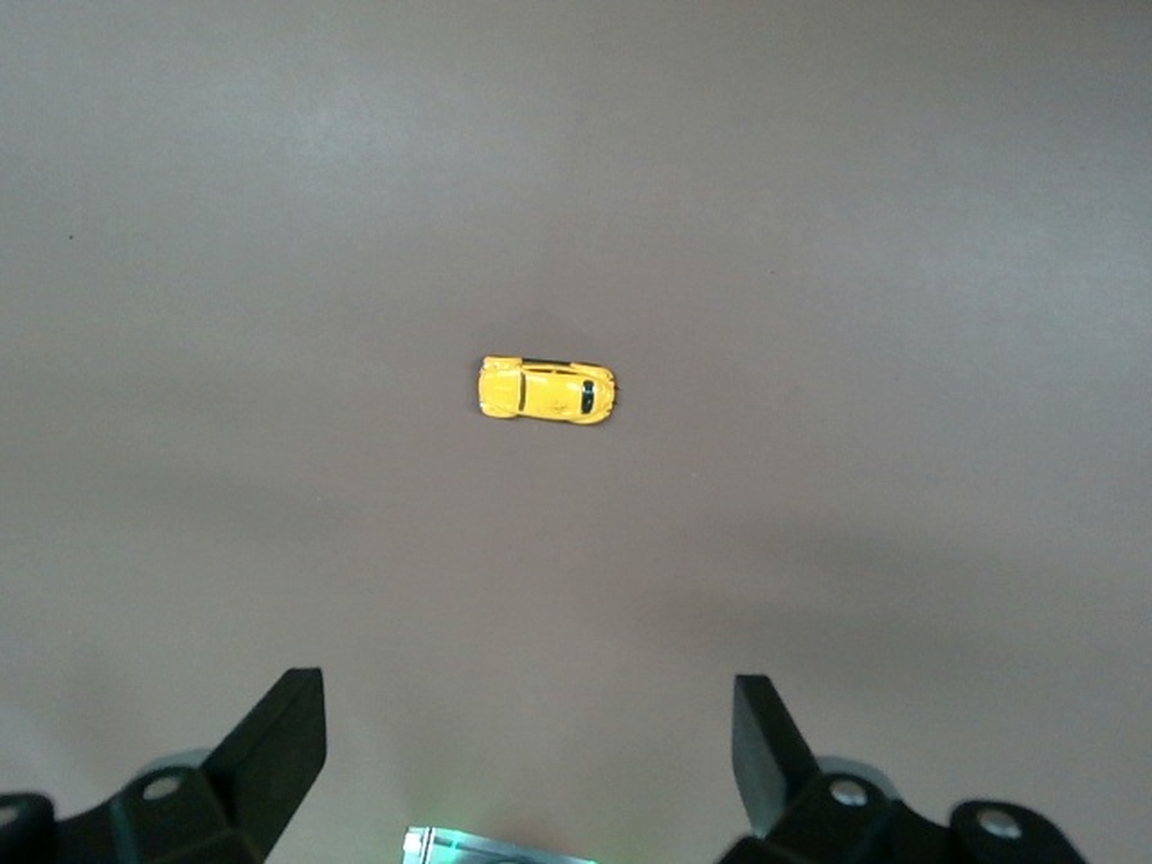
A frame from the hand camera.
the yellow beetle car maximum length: 11 centimetres
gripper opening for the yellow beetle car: 4 centimetres
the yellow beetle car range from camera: 53 centimetres
